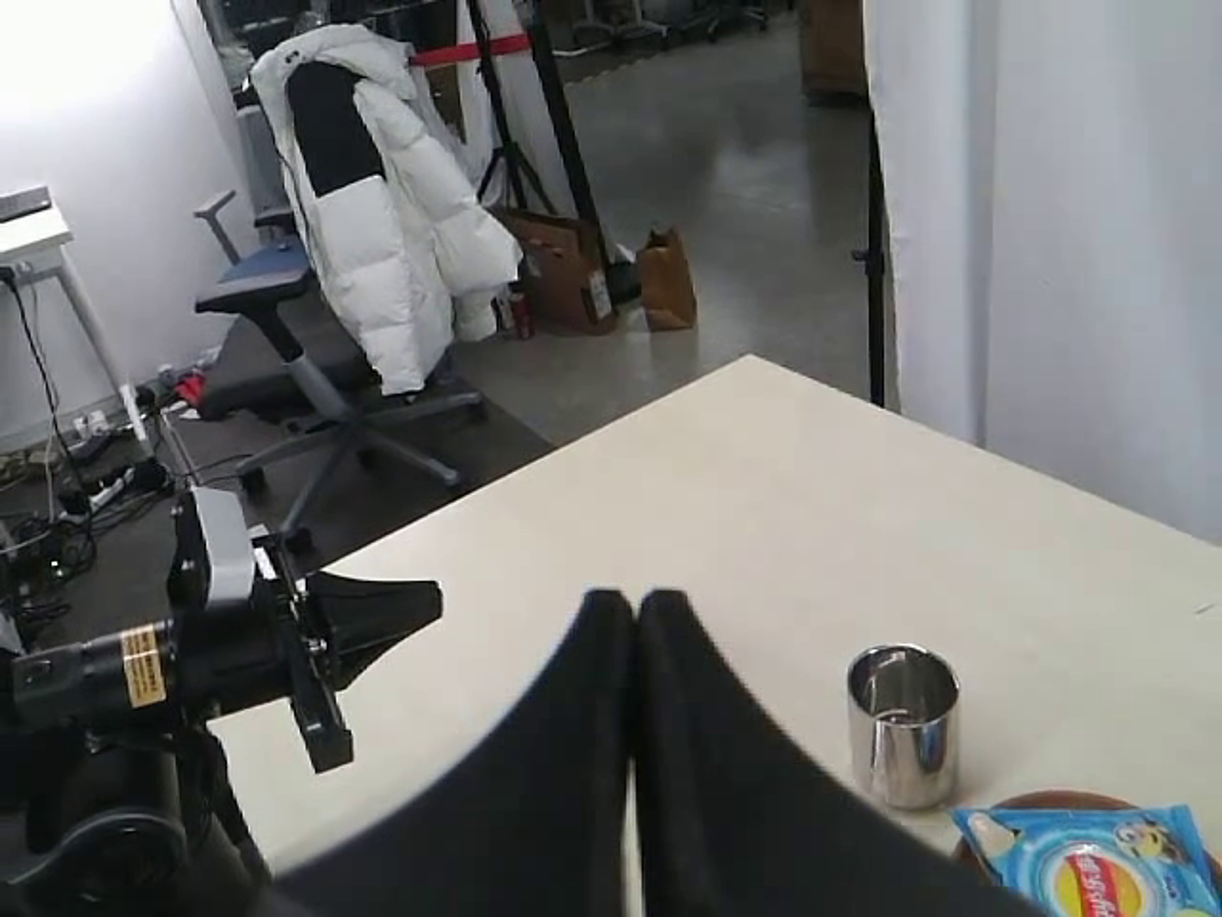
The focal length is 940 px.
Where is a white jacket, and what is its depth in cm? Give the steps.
Position in the image: (375, 190)
Opposite edges: (304, 243), (460, 155)
Apparent size = √((460 - 304)² + (243 - 155)²) = 179 px
Actual size ≈ 39.2 cm
Depth = focal length × actual size / apparent size = 940 × 39.2 / 179 = 205.9 cm
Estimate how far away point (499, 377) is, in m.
2.80
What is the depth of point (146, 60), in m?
2.81
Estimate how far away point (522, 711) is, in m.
0.09
